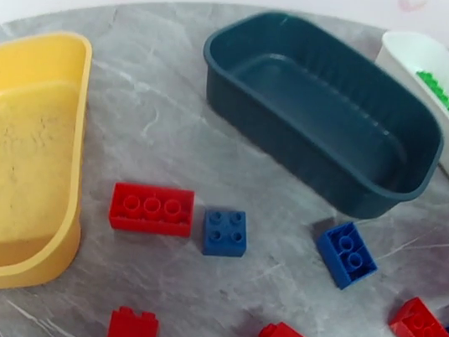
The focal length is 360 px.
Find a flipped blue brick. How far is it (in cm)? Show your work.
Position in the image: (345, 255)
Endpoints: (331, 229), (358, 279)
Size in pixels = √((358 − 331)² + (279 − 229)²) = 57 px
True size ≈ 4.9 cm
Depth = focal length × true size / size in pixels = 360 × 4.9 / 57 = 30.9 cm
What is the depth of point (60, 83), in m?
0.31
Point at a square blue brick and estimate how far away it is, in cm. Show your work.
Position in the image: (224, 232)
Endpoints: (224, 256), (226, 211)
Size in pixels = √((226 − 224)² + (256 − 211)²) = 45 px
True size ≈ 3.4 cm
Depth = focal length × true size / size in pixels = 360 × 3.4 / 45 = 27.2 cm
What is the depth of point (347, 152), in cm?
35.6
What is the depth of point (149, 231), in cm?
26.7
